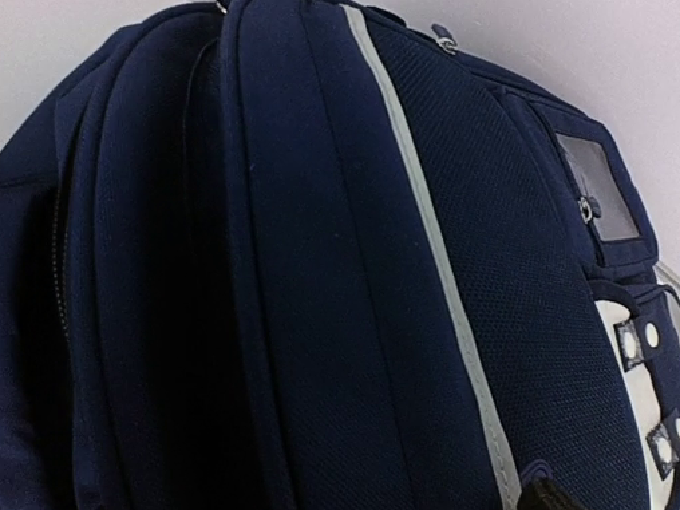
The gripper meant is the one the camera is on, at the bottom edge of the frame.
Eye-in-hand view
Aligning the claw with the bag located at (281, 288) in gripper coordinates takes 0.015 m to the left and 0.045 m up.
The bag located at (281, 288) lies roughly 0.051 m from the fingertips.
